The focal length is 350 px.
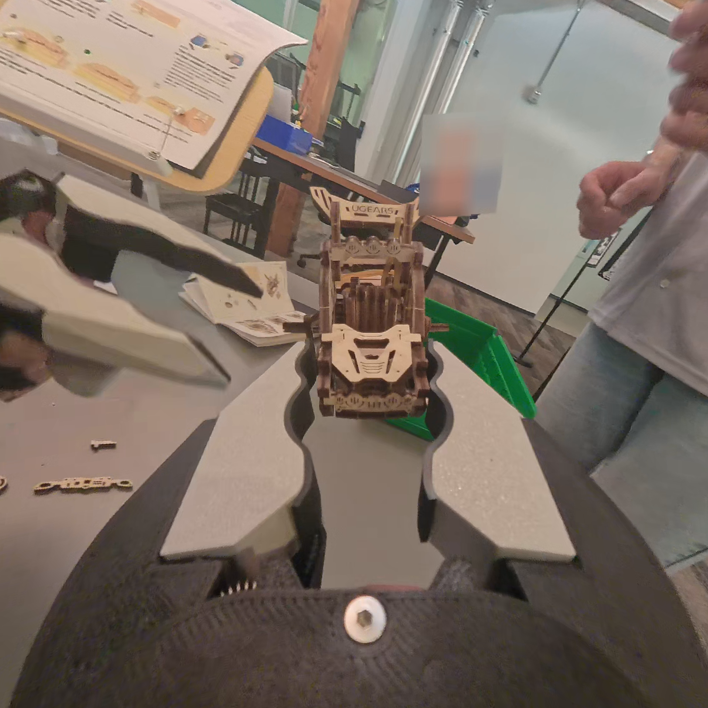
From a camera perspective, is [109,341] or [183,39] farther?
[183,39]

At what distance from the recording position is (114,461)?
0.940ft

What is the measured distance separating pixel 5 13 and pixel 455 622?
761 mm

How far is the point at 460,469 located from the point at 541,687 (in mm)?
39

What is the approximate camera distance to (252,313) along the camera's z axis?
571 mm

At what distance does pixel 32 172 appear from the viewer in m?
0.169

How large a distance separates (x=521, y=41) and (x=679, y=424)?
469.1 centimetres

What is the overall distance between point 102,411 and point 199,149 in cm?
34.8

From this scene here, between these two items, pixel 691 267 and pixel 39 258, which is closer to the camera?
pixel 39 258

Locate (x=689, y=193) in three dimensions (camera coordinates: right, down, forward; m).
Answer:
(0.453, -0.213, 0.469)

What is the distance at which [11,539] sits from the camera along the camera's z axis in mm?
220

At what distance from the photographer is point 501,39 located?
3.693 meters

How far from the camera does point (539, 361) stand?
3.244 m

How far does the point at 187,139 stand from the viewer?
47.9 centimetres

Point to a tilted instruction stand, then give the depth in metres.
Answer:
[110, 62], 0.490 metres

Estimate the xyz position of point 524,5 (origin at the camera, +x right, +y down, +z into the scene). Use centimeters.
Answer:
(165.6, -333.0, 356.1)

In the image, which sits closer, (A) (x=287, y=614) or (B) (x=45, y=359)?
(A) (x=287, y=614)

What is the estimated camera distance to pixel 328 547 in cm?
28.1
